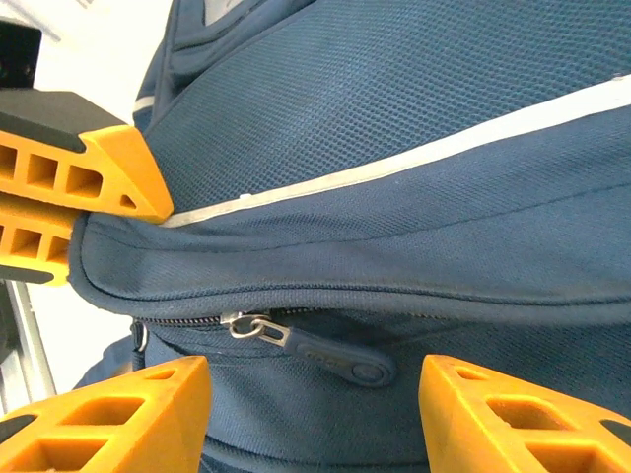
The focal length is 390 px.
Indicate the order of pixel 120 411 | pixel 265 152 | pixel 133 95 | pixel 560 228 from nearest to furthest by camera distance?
pixel 120 411 < pixel 560 228 < pixel 265 152 < pixel 133 95

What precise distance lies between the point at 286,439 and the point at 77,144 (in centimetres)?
11.1

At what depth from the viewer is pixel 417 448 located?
4.35 inches

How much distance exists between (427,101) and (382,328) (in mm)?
71

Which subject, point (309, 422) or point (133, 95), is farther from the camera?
point (133, 95)

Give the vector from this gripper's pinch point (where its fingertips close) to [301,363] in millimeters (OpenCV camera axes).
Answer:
(-4, 4, 21)

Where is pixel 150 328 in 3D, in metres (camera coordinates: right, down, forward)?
(-0.055, 0.032, 0.131)

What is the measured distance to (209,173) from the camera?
15.1 cm

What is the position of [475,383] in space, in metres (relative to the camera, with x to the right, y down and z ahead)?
(0.032, 0.029, 0.075)

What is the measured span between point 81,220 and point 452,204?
122mm

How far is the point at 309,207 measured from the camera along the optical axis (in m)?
0.13

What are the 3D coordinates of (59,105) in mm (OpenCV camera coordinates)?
(-88, -45, 134)

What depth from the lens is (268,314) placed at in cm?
10.9

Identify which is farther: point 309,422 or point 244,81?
point 244,81

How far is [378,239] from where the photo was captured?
11.7 cm

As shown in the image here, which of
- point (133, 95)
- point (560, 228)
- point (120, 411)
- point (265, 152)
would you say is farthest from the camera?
point (133, 95)

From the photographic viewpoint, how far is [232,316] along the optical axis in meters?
0.11

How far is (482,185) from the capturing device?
107mm

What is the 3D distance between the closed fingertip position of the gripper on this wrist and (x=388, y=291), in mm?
28

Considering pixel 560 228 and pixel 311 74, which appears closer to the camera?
pixel 560 228

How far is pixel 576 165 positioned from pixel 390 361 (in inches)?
2.81

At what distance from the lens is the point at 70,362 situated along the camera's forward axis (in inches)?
12.15

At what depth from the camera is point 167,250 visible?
12.9 centimetres

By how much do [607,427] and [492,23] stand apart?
11.2 cm

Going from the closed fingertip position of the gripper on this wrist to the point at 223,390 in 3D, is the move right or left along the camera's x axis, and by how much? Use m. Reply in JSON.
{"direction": "left", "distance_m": 0.029}

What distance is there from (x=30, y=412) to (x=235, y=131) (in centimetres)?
11.4

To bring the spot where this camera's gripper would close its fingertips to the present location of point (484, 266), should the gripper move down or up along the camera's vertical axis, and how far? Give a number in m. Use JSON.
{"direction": "up", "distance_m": 0.025}
